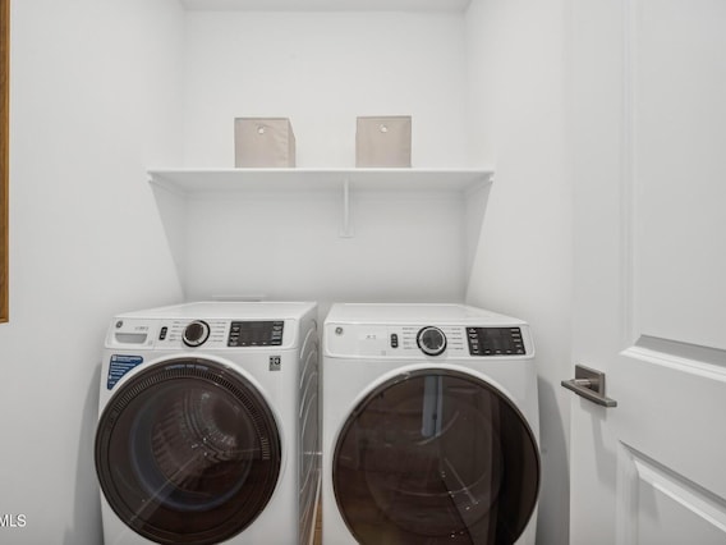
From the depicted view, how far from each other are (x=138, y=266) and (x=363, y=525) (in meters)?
1.32

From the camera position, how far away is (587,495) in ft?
3.02

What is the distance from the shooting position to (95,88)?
124cm

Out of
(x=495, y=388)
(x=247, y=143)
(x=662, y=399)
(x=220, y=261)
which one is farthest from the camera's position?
(x=220, y=261)

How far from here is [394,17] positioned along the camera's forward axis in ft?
6.52

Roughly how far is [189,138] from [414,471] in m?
1.94

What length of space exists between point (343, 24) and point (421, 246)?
1289mm

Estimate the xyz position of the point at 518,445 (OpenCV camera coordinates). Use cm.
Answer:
(47, 53, 113)

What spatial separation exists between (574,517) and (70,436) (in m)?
1.52

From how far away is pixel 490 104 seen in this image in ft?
5.63

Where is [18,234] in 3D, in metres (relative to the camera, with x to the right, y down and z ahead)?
(-0.96, -0.10, 0.95)

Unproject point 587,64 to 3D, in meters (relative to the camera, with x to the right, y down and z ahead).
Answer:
(0.54, -0.50, 0.90)

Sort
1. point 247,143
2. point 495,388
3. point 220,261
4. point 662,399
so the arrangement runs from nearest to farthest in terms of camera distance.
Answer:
1. point 662,399
2. point 495,388
3. point 247,143
4. point 220,261

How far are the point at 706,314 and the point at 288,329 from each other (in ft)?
3.31

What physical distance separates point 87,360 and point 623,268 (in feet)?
5.26

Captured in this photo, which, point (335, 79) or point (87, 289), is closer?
point (87, 289)

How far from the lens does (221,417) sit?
46.4 inches

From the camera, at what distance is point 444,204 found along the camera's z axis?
2002mm

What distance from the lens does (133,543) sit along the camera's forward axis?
111 cm

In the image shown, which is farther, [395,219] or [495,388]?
[395,219]

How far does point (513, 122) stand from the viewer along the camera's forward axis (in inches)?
58.8

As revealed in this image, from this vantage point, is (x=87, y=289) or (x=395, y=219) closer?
(x=87, y=289)

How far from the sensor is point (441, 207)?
200 centimetres
